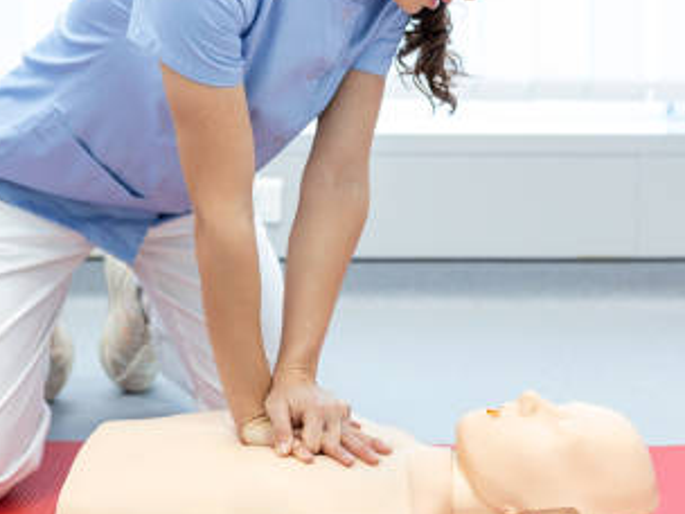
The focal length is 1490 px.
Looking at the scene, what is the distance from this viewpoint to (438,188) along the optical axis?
2.74 meters

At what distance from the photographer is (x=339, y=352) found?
2.46 metres

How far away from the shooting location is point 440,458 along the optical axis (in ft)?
4.96

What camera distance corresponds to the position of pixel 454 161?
2736 mm

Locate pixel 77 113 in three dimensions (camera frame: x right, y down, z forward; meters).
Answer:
(-0.30, -0.16, 1.65)

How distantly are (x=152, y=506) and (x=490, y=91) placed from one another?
1.51 metres

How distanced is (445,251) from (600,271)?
0.29 meters

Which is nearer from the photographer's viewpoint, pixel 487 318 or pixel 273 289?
pixel 273 289

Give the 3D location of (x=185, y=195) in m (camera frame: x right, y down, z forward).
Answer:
(-0.18, -0.07, 1.73)

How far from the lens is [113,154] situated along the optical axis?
1661mm

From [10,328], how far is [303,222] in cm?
38

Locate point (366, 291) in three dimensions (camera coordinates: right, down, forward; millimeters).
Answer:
(44, 64, 2768)

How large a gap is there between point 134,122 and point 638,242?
1404mm

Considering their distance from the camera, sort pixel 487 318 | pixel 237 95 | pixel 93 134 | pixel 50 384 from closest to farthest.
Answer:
pixel 237 95 < pixel 93 134 < pixel 50 384 < pixel 487 318

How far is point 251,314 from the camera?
148cm

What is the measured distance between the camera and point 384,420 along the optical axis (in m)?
2.12

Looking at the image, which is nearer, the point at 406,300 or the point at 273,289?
the point at 273,289

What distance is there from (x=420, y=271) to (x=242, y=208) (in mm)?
1372

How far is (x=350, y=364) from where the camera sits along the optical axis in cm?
239

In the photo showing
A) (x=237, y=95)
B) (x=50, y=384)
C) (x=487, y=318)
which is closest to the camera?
(x=237, y=95)

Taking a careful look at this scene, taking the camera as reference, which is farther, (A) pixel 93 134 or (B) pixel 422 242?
(B) pixel 422 242

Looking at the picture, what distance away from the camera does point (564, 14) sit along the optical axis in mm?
2744

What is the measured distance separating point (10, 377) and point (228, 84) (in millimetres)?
521
